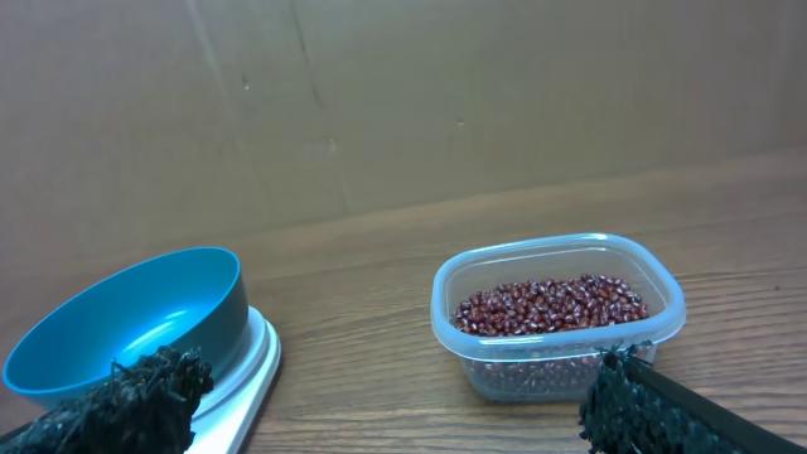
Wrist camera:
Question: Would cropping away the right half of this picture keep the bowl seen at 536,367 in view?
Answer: No.

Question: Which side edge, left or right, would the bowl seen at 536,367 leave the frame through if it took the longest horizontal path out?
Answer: Left.

